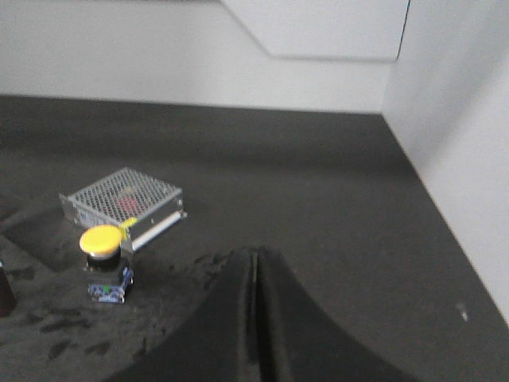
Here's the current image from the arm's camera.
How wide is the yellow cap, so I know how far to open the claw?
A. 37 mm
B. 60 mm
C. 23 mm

A. 37 mm

